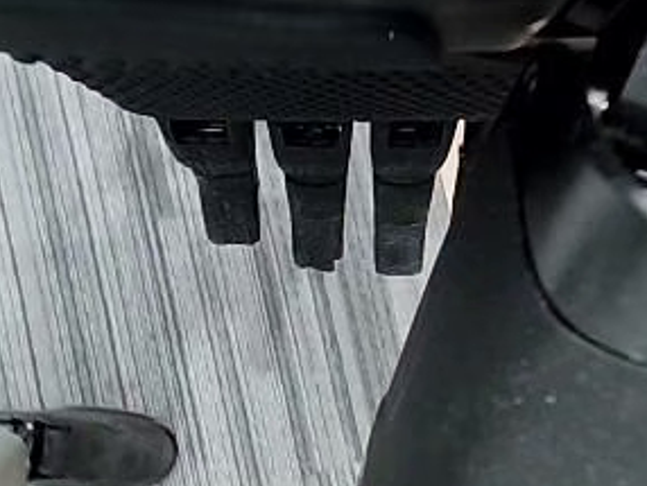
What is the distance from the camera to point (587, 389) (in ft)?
0.208

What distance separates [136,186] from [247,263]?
0.380 feet

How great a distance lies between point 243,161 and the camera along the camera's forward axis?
0.145m

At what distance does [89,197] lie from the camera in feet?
1.974

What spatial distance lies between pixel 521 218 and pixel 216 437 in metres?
0.574

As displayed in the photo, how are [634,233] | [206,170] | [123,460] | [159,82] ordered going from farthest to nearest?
[123,460] → [206,170] → [159,82] → [634,233]

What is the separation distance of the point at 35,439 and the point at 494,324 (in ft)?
1.819

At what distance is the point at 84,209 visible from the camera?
0.600 meters

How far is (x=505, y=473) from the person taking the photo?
2.75 inches

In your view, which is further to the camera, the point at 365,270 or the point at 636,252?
the point at 365,270

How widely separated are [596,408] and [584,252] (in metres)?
0.016

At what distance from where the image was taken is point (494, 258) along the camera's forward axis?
0.067 metres

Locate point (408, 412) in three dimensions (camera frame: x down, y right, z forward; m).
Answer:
(0.020, 0.010, 0.081)

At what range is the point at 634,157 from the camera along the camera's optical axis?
5.9 cm

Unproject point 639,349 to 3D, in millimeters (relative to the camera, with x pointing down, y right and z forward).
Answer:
(10, 28, 60)

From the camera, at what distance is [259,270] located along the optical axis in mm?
623

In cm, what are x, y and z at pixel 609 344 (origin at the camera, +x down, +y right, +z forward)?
(0.9, 2.6, 6.1)

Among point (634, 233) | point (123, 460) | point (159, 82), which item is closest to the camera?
point (634, 233)

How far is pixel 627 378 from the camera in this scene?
62mm

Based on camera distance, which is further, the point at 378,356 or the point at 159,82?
the point at 378,356

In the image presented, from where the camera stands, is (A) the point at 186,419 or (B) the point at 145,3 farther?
(A) the point at 186,419
